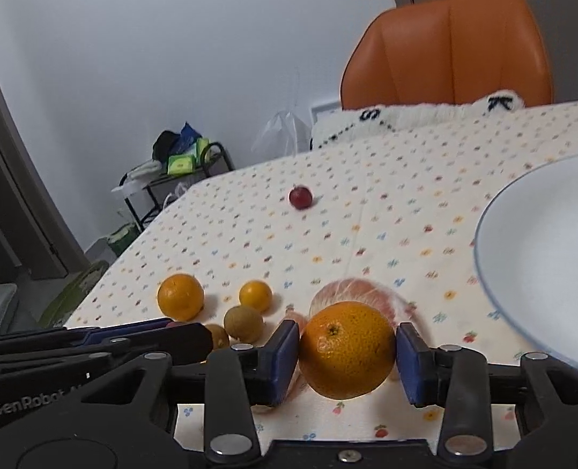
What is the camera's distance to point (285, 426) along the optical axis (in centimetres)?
19.8

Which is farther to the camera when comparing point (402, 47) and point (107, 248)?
point (107, 248)

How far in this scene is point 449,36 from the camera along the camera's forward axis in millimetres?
700

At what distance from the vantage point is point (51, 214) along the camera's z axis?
2400 millimetres

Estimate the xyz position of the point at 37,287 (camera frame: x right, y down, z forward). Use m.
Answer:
(-2.060, 0.419, 2.773)

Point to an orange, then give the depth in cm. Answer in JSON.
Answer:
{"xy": [348, 348], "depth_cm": 12.4}

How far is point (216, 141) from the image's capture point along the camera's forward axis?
1948mm

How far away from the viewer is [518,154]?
33.6 cm

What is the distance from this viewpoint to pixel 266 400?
3.87 inches

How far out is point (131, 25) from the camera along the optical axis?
5.746ft

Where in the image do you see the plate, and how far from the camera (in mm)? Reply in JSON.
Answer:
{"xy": [542, 223], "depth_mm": 224}

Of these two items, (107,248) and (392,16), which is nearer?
(392,16)

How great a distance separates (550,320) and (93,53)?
2.38 meters

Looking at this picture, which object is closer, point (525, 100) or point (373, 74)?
point (525, 100)

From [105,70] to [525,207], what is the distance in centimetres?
226.6

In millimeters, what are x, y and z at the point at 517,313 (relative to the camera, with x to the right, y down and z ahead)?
(106, 38, 163)

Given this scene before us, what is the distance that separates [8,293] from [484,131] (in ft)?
5.39

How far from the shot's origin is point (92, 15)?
1768 mm

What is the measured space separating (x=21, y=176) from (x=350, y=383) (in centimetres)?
288.6
